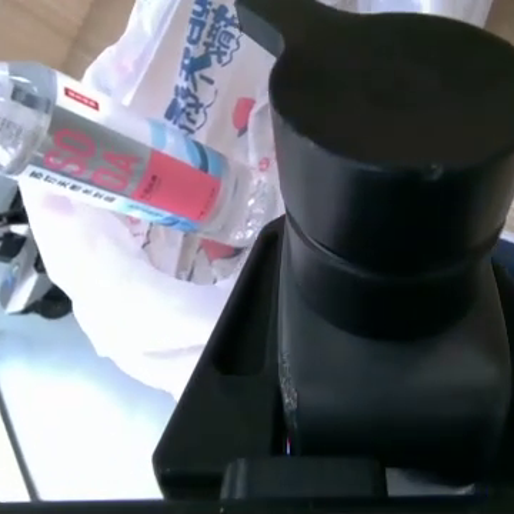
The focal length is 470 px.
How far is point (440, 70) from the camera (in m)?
0.06
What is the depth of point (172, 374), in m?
0.29
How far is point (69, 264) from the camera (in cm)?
31.0
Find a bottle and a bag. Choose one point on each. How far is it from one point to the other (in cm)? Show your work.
Bottle: at (44, 129), depth: about 21.1 cm
Bag: at (184, 69), depth: about 32.1 cm
Offset in the image plane: about 7.8 cm
Depth offset = 32.1 - 21.1 = 11.0 cm
Total distance = sqrt(offset in the image plane^2 + depth offset^2) = sqrt(7.8^2 + 11.0^2) = 13.5 cm
